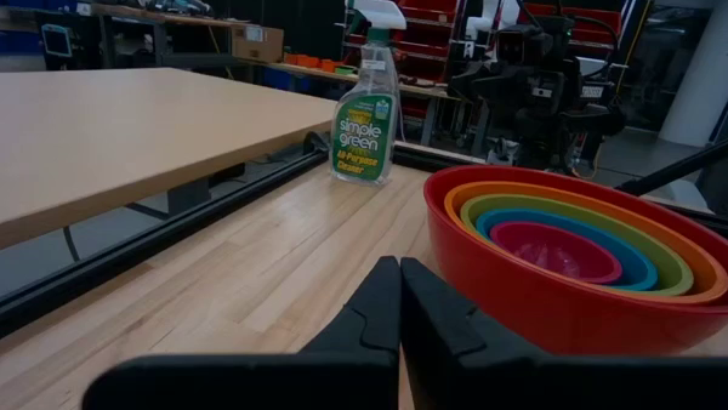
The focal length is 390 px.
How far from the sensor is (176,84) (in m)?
1.077

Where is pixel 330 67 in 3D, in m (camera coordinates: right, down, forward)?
(-0.277, -1.153, 3.311)

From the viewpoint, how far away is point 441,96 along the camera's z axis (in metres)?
3.006

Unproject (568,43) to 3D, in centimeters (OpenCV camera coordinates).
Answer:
(30.6, -24.2, 57.9)

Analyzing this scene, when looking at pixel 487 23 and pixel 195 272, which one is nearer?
pixel 195 272

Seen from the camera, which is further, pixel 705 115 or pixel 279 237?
pixel 705 115

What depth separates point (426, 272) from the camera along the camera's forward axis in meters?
0.095

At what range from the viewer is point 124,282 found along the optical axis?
1.171 feet

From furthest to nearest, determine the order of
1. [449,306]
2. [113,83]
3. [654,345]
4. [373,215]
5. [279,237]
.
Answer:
[113,83]
[373,215]
[279,237]
[654,345]
[449,306]

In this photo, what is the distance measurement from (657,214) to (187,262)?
46.6cm

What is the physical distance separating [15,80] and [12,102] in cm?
21.1

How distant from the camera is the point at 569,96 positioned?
61.7 centimetres

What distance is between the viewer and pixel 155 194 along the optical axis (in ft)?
1.639

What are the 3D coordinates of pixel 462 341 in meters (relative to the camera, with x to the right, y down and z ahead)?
(0.016, 0.022, 0.062)

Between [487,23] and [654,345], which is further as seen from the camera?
[487,23]

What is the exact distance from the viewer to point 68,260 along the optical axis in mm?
394

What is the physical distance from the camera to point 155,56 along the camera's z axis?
3.499 metres

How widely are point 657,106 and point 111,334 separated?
575.0 centimetres

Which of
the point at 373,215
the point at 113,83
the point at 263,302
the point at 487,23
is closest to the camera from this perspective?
the point at 263,302

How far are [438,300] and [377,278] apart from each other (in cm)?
1.7

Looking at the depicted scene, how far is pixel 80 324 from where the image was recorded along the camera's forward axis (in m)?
0.305

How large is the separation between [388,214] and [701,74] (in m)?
5.382

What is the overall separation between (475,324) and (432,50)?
398.4cm
